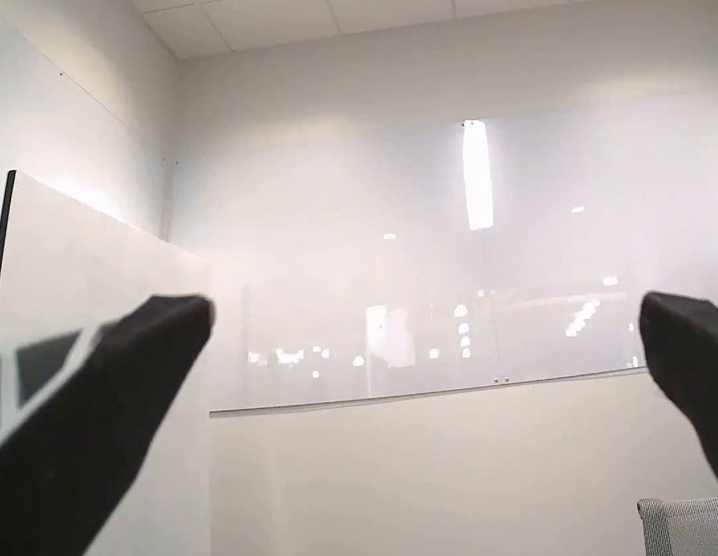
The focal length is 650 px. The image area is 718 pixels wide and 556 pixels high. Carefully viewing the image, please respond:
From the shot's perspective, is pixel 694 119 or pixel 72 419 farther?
pixel 694 119

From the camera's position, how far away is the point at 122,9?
285.5 cm

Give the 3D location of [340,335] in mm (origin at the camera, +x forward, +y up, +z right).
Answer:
(2940, -267, -84)

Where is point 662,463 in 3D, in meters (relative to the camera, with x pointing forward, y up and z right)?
(2.540, -0.770, 1.189)

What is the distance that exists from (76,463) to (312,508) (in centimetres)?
287.7

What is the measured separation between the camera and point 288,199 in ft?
10.296

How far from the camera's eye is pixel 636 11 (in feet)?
9.776

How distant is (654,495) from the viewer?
99.39 inches

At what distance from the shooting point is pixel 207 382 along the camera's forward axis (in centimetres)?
285.2

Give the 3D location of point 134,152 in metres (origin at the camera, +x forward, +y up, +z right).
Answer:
(2.954, 0.544, -1.040)

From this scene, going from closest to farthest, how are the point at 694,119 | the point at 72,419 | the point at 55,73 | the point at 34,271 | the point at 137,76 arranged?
the point at 72,419
the point at 34,271
the point at 55,73
the point at 694,119
the point at 137,76

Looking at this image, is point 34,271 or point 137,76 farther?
point 137,76

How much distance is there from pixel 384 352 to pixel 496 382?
1.613ft

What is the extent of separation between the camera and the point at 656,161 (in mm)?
2800

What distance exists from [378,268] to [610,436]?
120.3 cm

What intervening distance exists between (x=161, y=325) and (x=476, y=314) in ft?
9.147

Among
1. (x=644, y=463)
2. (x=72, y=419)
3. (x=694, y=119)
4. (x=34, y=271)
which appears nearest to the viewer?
(x=72, y=419)

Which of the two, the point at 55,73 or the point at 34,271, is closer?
the point at 34,271

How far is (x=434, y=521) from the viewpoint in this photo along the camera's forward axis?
2.690 metres

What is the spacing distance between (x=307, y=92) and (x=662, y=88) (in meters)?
1.789

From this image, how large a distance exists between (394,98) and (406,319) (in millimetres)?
1101

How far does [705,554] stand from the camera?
1009 mm

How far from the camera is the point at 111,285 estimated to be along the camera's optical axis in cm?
220.2
